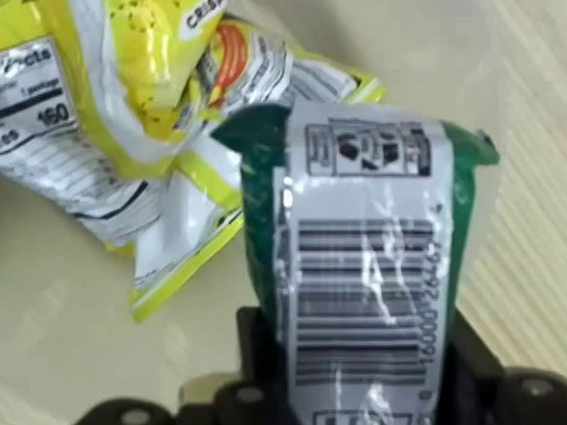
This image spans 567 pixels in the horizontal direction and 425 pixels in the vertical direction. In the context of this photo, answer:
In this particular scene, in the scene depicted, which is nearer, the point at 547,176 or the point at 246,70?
the point at 246,70

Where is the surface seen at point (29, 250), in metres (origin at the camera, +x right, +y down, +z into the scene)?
(-0.101, 0.015, 0.300)

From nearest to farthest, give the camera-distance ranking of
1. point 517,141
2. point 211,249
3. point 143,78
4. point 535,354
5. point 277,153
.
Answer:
point 277,153, point 143,78, point 211,249, point 517,141, point 535,354

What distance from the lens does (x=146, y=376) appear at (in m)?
0.288

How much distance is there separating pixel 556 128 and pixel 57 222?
0.209m

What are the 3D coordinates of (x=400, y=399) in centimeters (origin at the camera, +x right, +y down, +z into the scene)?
(2.2, 3.6, 14.9)

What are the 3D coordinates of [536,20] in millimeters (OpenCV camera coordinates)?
(98, -74, 323)

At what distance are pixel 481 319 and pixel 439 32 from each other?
125 mm

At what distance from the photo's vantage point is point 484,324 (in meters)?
0.353

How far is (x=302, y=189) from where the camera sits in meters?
0.139

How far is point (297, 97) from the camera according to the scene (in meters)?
0.277

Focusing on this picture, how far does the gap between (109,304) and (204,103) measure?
100mm

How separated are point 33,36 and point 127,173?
0.051 m

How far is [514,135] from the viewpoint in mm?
334

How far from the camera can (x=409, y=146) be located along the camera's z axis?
0.466 ft

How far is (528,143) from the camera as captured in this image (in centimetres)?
33.4

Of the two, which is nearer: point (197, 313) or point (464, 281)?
point (197, 313)

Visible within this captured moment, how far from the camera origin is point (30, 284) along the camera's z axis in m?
0.290

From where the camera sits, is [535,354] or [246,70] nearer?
[246,70]

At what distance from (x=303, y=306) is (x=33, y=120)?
133 mm

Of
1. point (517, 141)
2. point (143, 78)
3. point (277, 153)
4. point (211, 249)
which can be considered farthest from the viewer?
point (517, 141)

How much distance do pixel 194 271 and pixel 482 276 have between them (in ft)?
0.421

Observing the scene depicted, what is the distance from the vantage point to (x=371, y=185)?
0.460 feet
